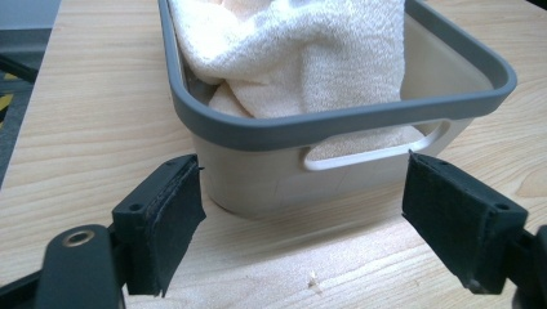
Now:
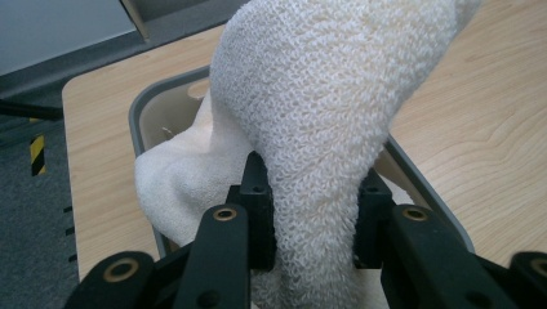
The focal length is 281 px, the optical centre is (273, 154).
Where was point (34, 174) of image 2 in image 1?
out of view
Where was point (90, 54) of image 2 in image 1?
hidden
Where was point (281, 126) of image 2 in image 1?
out of view
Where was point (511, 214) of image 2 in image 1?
[519, 139]
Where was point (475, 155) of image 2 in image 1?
hidden
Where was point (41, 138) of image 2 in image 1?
[11, 96]
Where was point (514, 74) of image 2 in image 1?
[511, 53]
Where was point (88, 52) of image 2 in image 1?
hidden
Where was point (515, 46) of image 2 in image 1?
[510, 38]
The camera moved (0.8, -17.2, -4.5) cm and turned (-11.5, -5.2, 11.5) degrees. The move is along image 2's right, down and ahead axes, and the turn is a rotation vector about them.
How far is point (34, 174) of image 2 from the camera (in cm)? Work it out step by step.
In image 1: out of view, so can't triangulate
Depth by eye ≈ 105.2 cm
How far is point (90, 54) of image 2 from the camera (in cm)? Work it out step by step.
In image 1: hidden, so can't triangulate
Depth by eye ≈ 127.1 cm
